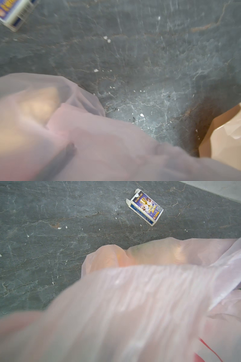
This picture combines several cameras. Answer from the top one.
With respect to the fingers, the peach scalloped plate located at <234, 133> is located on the right.
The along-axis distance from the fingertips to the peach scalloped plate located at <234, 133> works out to 130 millimetres.
